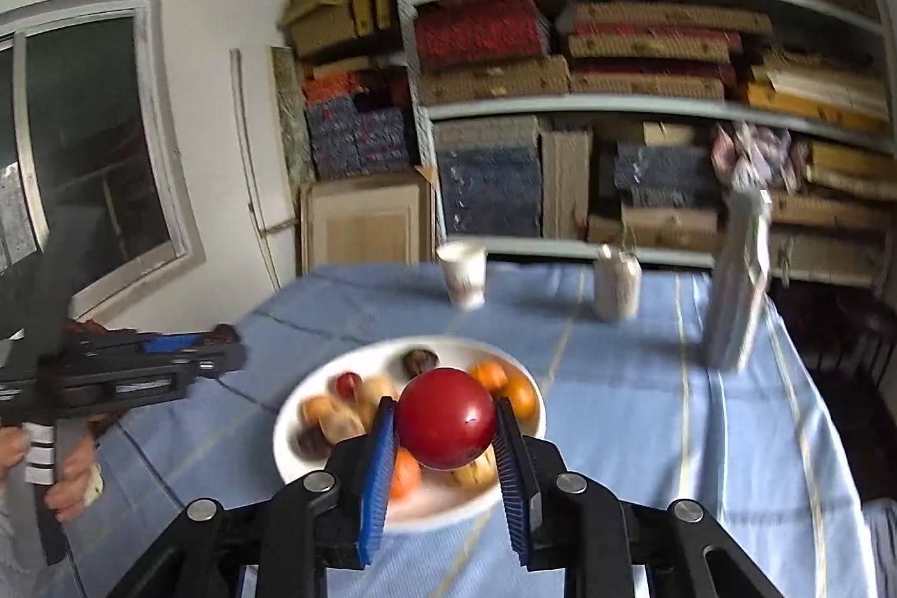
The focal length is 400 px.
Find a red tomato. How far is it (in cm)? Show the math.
Location: (445, 417)
Endpoints: (408, 383), (481, 453)
Apparent size = √((481 - 408)² + (453 - 383)²) = 101 px
Actual size ≈ 3.0 cm
Distance = focal length × actual size / apparent size = 400 × 3.0 / 101 = 11.9 cm
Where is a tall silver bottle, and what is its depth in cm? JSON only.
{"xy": [734, 304], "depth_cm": 34.8}
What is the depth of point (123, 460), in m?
0.34
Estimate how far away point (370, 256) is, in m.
1.54
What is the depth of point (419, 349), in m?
0.46
